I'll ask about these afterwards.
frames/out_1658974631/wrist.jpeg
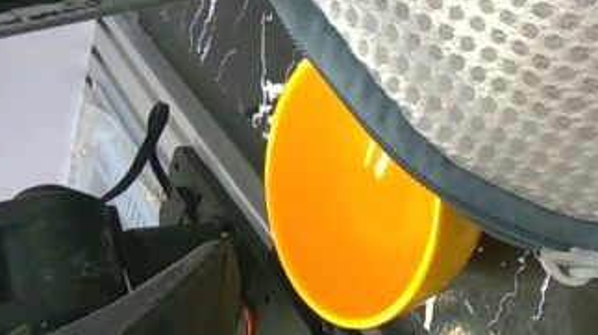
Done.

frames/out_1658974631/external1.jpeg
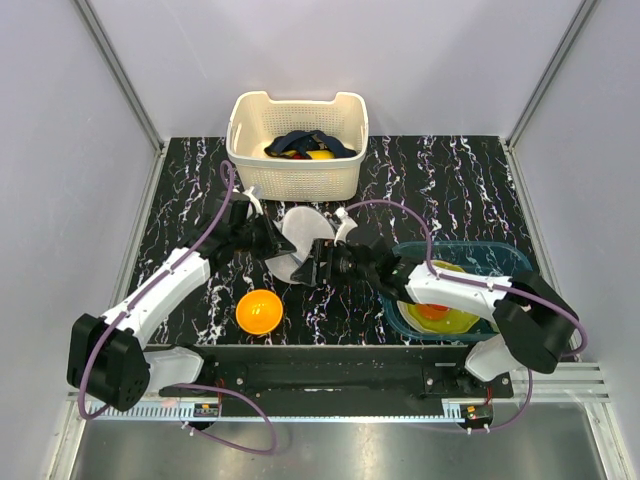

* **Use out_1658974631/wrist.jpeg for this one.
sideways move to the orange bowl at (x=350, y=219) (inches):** left 0.8
